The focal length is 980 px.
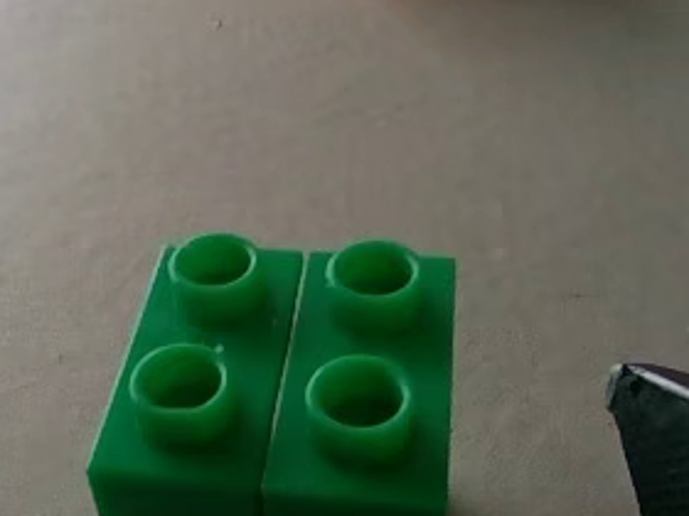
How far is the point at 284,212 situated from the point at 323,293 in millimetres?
70

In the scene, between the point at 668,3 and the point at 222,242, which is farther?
the point at 668,3

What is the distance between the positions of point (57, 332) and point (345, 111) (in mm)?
77

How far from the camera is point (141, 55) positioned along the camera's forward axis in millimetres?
216

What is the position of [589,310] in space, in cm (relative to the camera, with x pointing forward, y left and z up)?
(15.6, -3.7, -0.8)

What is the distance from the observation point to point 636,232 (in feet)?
0.554

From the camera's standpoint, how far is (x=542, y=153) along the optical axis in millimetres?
186

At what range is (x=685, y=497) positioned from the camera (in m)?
0.090

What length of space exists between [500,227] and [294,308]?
0.243ft

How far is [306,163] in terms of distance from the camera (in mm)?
186

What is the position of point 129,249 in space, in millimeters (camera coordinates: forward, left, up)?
(167, 37, 2)

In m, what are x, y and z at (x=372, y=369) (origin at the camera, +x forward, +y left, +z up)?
(0.095, -0.003, -0.011)

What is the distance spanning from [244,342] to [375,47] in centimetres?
12.9

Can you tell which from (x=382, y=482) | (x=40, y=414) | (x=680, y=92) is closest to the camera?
(x=382, y=482)

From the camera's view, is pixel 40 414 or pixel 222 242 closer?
pixel 222 242

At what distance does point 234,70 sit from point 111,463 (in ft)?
0.441

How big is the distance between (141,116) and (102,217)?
0.032 meters

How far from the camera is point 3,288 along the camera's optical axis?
0.159 metres

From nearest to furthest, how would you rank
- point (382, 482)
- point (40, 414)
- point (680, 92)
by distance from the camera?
point (382, 482), point (40, 414), point (680, 92)

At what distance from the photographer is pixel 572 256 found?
0.165 metres

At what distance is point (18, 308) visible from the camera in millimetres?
155

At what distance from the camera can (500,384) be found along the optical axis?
14.5 cm

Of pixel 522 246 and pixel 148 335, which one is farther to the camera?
pixel 522 246
